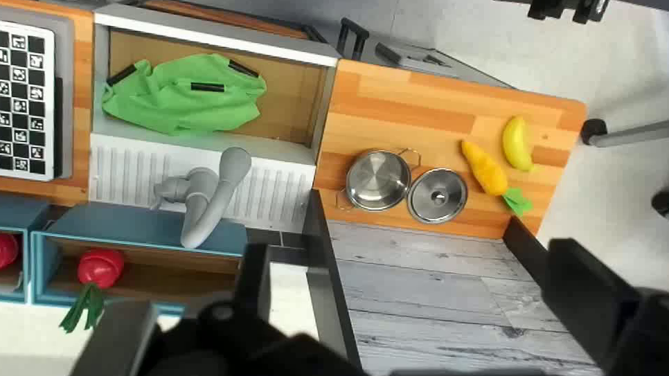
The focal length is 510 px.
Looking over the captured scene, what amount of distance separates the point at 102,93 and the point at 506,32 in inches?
40.90

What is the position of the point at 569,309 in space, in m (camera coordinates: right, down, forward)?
(0.063, 0.033, 0.138)

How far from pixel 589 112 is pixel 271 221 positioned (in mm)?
1119

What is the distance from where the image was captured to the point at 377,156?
2.511 ft

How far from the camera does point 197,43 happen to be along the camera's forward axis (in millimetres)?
764

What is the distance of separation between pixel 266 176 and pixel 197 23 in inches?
9.94

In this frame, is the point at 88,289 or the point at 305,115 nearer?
the point at 88,289

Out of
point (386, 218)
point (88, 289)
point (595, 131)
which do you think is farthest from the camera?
point (595, 131)

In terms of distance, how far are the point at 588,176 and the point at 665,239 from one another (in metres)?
0.406

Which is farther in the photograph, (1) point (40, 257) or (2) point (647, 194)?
(2) point (647, 194)

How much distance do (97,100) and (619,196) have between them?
5.038 ft

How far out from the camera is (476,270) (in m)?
0.780

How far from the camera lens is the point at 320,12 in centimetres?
126.5

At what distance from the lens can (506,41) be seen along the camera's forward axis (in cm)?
137.1

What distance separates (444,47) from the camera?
135.6 centimetres

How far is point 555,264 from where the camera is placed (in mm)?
146

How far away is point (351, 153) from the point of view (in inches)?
30.38

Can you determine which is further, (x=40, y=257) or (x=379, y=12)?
(x=379, y=12)

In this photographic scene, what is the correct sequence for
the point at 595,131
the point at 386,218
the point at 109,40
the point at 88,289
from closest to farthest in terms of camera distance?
the point at 88,289
the point at 109,40
the point at 386,218
the point at 595,131

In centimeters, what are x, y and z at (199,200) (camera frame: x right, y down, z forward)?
(-17.8, 1.6, 66.2)

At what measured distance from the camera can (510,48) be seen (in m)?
1.382

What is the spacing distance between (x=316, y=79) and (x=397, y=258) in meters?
0.310

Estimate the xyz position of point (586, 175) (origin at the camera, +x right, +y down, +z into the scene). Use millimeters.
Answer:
(774, -38, 1580)
